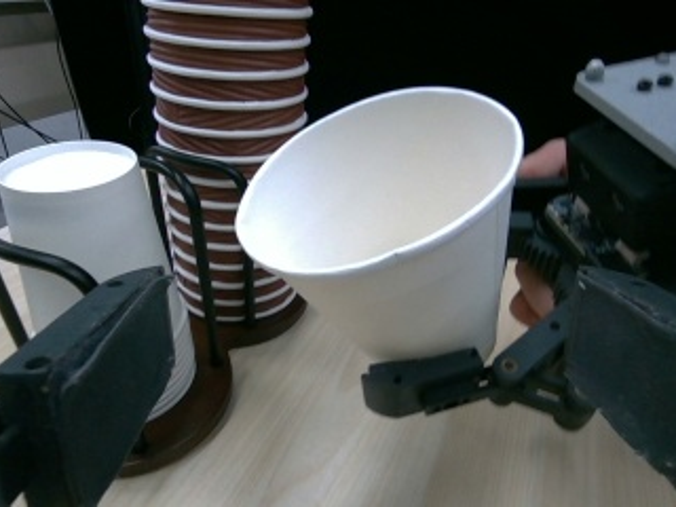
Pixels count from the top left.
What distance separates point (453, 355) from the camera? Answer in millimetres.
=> 154 mm
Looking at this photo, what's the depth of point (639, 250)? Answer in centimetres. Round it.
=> 16 cm
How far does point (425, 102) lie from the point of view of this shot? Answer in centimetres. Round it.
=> 15 cm
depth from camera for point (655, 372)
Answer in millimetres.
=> 71 mm
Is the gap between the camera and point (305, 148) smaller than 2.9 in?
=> no
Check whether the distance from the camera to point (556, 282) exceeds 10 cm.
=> yes
